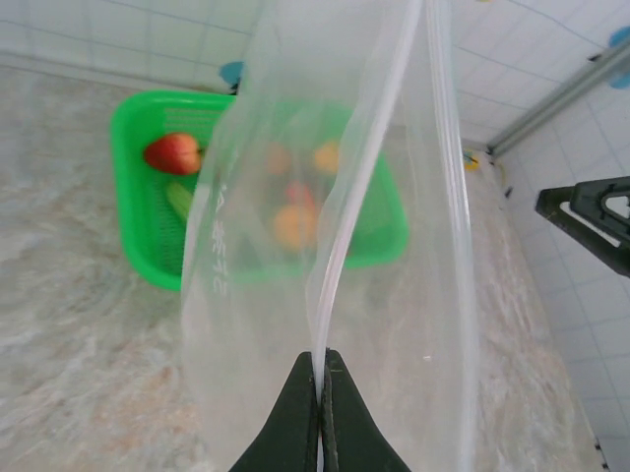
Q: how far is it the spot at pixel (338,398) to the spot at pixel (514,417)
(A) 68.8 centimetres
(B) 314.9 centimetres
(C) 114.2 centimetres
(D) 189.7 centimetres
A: (A)
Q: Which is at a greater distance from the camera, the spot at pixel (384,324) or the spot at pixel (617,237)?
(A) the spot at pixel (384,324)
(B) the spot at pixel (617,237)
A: (A)
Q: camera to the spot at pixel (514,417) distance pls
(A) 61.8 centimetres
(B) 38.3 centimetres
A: (A)
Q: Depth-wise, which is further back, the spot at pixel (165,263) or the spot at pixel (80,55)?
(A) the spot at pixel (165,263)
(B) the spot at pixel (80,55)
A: (B)
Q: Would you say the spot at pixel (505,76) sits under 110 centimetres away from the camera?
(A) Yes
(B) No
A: (A)
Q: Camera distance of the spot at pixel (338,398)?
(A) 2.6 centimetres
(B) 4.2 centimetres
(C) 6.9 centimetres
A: (C)
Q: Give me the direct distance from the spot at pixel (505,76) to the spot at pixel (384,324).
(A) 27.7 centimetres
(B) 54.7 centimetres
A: (B)
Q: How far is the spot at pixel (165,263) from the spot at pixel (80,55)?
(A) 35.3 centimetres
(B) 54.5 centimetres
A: (A)
